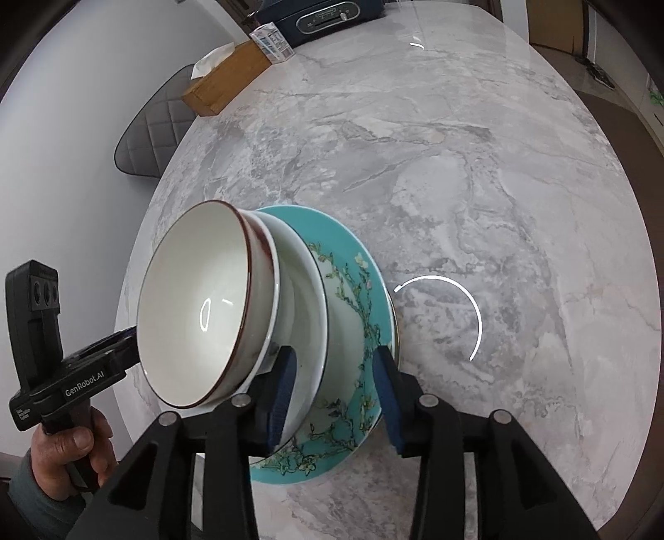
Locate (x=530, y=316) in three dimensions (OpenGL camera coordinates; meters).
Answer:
(0.136, -0.019, -0.136)

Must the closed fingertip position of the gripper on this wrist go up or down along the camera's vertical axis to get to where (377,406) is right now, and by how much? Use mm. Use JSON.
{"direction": "down", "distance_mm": 24}

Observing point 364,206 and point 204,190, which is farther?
point 204,190

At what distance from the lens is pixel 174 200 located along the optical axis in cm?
37.5

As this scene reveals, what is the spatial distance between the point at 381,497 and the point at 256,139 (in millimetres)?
437

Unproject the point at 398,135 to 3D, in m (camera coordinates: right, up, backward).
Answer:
(0.065, 0.153, -0.218)

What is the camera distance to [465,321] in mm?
156

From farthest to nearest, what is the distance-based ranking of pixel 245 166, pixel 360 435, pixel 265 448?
pixel 245 166 > pixel 360 435 > pixel 265 448

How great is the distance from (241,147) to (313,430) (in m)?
0.373

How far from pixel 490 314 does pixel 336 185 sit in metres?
0.174

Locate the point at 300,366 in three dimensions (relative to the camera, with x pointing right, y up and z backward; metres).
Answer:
(-0.015, -0.034, -0.109)

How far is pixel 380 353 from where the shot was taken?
0.111 meters

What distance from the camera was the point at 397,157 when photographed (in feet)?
0.694

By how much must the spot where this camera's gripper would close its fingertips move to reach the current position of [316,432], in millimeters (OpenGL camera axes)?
(-12, -60, -23)

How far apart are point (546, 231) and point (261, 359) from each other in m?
0.211

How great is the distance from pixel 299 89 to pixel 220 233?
0.353 meters

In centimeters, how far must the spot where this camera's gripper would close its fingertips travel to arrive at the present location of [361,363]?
2.9

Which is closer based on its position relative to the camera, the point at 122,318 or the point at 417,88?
the point at 417,88

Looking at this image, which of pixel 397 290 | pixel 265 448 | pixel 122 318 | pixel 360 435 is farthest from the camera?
pixel 122 318

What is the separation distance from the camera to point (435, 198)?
18.7 centimetres

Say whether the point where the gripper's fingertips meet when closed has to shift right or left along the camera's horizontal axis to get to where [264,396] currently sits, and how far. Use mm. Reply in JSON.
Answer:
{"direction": "left", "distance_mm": 25}

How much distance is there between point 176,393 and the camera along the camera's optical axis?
0.354ft

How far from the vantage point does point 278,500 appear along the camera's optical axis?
16.8cm

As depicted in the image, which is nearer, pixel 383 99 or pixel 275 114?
pixel 383 99

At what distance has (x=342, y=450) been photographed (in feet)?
0.403

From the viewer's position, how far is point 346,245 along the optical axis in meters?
0.158

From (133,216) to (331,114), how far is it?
0.890m
